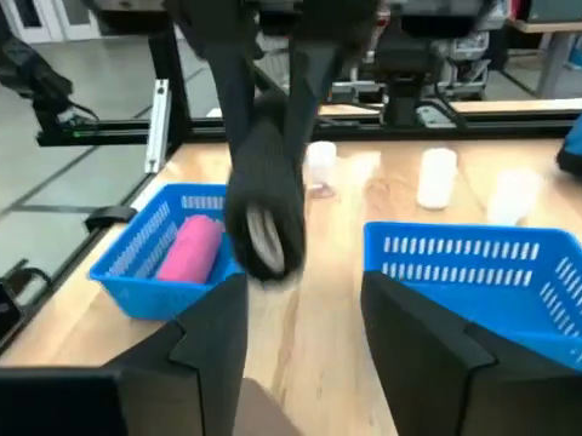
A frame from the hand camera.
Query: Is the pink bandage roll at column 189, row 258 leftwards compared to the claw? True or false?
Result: True.
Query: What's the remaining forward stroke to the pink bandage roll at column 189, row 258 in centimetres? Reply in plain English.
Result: 21.3 centimeters in the pointing direction.
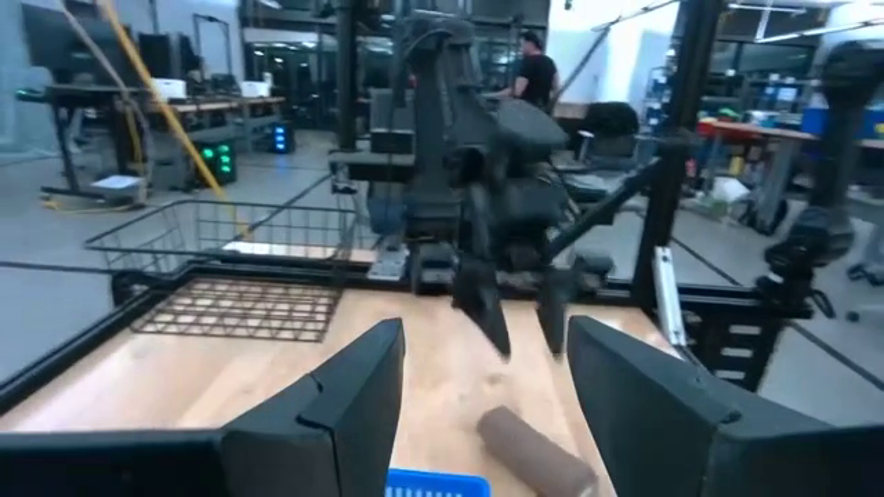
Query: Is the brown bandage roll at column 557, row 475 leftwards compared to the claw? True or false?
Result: False.
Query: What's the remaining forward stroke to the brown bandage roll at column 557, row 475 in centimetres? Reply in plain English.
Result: 17.8 centimeters in the pointing direction.
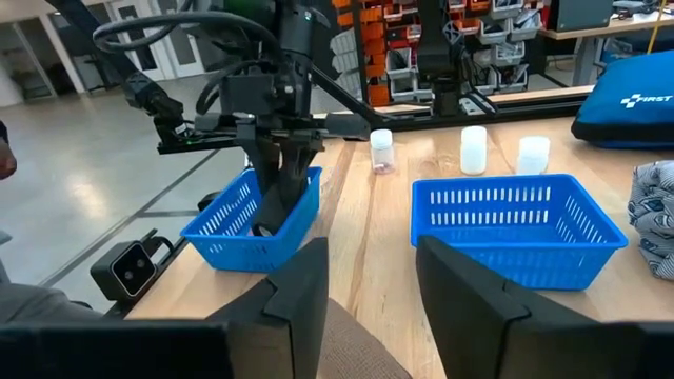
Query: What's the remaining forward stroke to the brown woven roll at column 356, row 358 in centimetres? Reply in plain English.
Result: 7.7 centimeters in the pointing direction.
